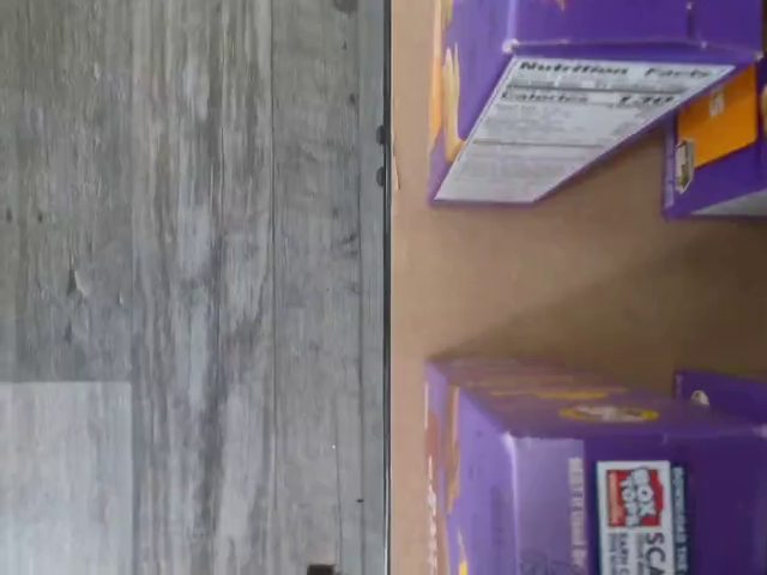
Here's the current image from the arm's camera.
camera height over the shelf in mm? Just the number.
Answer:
329
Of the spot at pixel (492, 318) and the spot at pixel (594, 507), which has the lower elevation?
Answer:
spot at pixel (492, 318)
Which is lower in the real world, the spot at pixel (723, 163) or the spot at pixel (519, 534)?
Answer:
spot at pixel (723, 163)
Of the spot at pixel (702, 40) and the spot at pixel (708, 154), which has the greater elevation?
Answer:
spot at pixel (702, 40)
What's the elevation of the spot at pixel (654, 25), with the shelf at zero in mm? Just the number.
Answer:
201
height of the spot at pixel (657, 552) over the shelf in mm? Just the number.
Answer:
203
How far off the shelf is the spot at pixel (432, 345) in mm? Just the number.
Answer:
0
